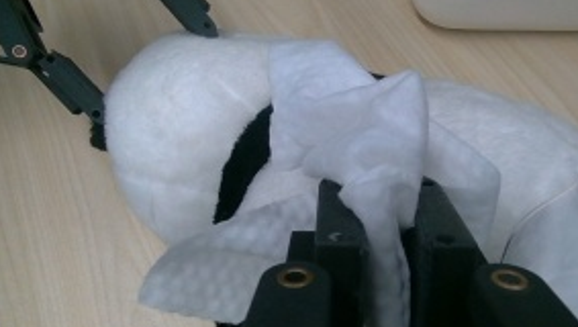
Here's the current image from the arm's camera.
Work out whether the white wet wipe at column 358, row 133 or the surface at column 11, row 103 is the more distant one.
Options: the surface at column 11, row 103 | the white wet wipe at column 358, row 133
the surface at column 11, row 103
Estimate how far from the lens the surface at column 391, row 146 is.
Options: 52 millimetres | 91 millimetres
91 millimetres
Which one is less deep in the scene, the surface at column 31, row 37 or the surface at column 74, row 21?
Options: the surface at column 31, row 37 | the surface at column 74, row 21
the surface at column 31, row 37
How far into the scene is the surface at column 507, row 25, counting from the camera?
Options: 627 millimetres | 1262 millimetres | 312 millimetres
312 millimetres
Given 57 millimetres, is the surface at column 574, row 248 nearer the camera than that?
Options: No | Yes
No
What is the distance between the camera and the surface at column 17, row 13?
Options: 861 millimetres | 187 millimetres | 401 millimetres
187 millimetres
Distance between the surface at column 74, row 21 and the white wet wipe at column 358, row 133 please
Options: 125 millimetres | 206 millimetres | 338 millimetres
338 millimetres
